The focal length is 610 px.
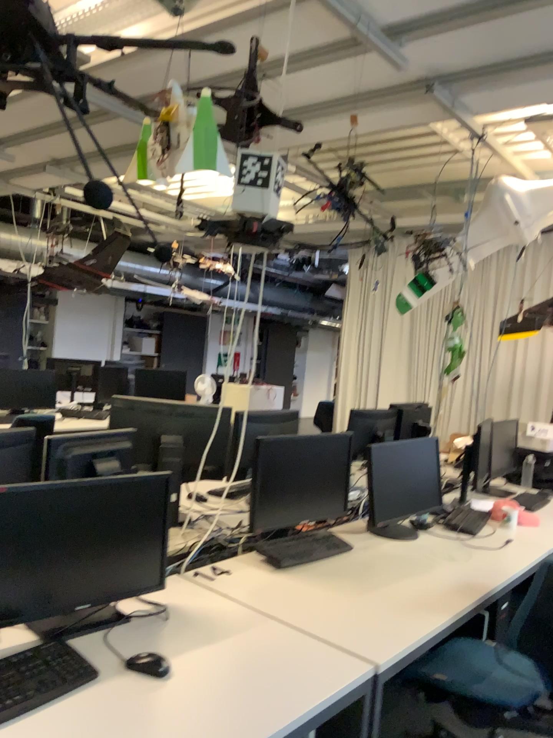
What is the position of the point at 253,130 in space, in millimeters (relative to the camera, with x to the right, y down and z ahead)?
(-76, -741, 1919)

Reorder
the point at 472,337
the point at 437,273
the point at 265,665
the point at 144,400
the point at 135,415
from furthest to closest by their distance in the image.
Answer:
the point at 472,337 → the point at 437,273 → the point at 144,400 → the point at 135,415 → the point at 265,665

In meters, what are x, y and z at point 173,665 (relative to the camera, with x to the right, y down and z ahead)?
(-0.26, 0.74, 1.52)

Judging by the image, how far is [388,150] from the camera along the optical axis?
14.7 ft

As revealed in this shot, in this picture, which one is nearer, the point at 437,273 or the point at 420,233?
the point at 420,233

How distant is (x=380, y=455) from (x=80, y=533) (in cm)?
149

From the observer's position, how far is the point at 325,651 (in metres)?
1.67

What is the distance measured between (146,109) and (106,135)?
2811 mm

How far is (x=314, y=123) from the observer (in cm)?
350

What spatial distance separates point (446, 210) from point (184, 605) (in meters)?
2.30

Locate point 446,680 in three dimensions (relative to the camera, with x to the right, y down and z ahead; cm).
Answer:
(59, 110, 216)

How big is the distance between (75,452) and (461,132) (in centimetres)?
251

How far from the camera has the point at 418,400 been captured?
4.41 metres

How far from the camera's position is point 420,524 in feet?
9.84

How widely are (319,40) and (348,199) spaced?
74 cm

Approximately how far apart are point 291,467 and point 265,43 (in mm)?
1809

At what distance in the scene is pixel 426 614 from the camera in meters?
2.01

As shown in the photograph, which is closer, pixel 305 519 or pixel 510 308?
pixel 305 519

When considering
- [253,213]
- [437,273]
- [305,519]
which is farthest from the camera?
[437,273]

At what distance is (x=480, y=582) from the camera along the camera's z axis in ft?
7.58

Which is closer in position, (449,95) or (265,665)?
(265,665)

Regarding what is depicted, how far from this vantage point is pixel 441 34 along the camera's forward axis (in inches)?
95.3

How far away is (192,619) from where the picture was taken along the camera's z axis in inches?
70.2
